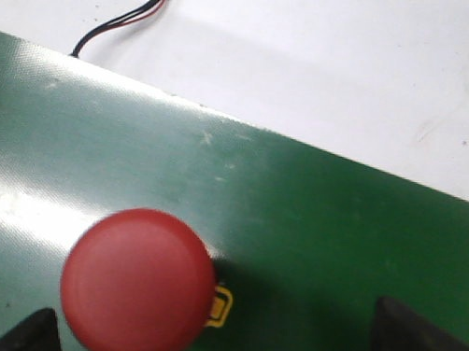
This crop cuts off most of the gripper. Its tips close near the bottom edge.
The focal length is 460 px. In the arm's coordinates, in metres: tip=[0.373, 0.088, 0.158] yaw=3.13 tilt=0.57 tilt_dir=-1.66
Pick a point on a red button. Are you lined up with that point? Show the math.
Red button: pixel (138, 285)
Where the gripper would land: (214, 329)
Gap right in the picture ≈ -0.019 m
Gap up in the picture ≈ 0.013 m
Picture right, in the arm's axes = (cos(yaw), sin(yaw)) = (cos(3.13), sin(3.13)) = (-1.000, 0.012)
Picture up, in the arm's axes = (-sin(yaw), cos(yaw)) = (-0.012, -1.000)
Move = gap right · picture right + gap up · picture up = -0.019 · (-1.000, 0.012) + 0.013 · (-0.012, -1.000) = (0.019, -0.013) m
New position = tip + move = (0.373, 0.088) + (0.019, -0.013) = (0.392, 0.075) m
Distance to move = √(0.019² + (-0.013)²) = 0.023 m
Lined up (within 0.02 m)? 0.023 ≥ 0.02, so no
